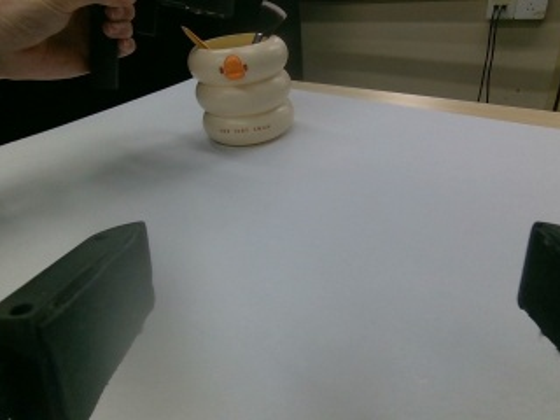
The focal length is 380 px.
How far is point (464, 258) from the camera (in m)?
0.232
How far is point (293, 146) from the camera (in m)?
0.396
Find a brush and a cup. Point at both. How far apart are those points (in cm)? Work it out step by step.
Brush: at (266, 21), depth: about 39.3 cm
Cup: at (237, 67), depth: about 35.3 cm
Gap in the image plane: about 6.7 cm
Depth gap = 39.3 - 35.3 = 4.0 cm
Total distance = sqrt(gap in the image plane^2 + depth gap^2) = sqrt(6.7^2 + 4.0^2) = 7.8 cm
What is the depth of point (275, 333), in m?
0.202
